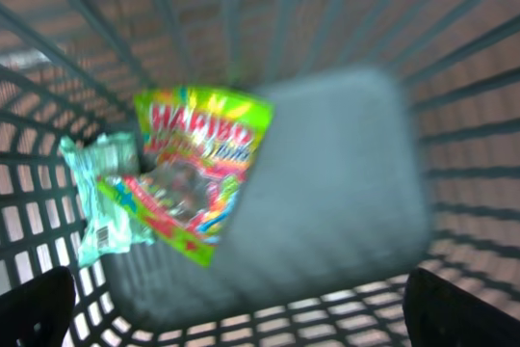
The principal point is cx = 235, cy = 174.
Operator: What is the position of the pale green packet relative to the gripper's fingertip point, as x, y, z in millimetres with camera axes x right, y down, z forward?
Robot: -115, 20, 206
